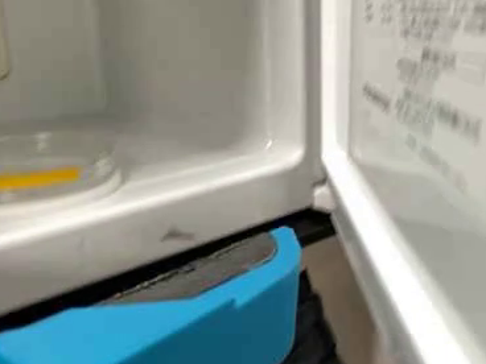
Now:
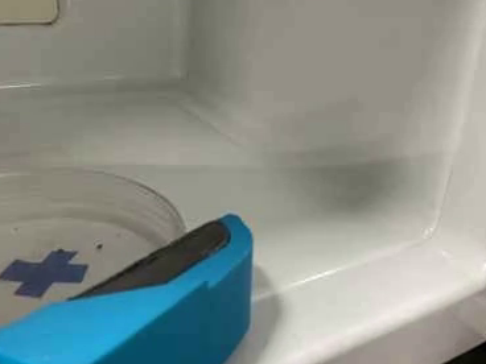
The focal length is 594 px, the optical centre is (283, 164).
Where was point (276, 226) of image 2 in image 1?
[176, 159]
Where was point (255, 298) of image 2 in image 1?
[162, 179]
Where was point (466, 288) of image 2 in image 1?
[285, 165]
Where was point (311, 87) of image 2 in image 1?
[189, 86]
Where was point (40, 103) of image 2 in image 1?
[4, 132]
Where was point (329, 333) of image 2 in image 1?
[203, 183]
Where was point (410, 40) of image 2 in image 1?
[236, 40]
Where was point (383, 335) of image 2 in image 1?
[235, 185]
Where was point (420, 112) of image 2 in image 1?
[249, 80]
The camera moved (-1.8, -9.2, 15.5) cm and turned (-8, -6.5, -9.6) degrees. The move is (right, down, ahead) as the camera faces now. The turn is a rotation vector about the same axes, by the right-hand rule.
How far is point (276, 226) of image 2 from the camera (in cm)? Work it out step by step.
Match in image 1: (176, 159)
Lens distortion: small
Without the rotation = (176, 159) rotated by (8, 6.5, 9.6) degrees = (253, 64)
Disparity in y = 64 - 226 = -162 px
Pixels from centre = 64 - 164 = -100 px
Depth = (focal length * move down - pixels from centre * move ahead) / disparity = (594 * (-9.2) - (-100) * 15.5) / (-162) = (-5464.8 - (-1550)) / (-162) = -3914.8 / (-162) = 24.2 cm
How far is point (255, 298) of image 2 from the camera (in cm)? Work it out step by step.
Match in image 1: (162, 179)
Lens distortion: small
Without the rotation = (162, 179) rotated by (8, 6.5, 9.6) degrees = (236, 82)
Disparity in y = 82 - 298 = -216 px
Pixels from centre = 82 - 164 = -82 px
Depth = (focal length * move down - pixels from centre * move ahead) / disparity = (594 * (-9.2) - (-82) * 15.5) / (-216) = (-5464.8 - (-1271)) / (-216) = -4193.8 / (-216) = 19.4 cm
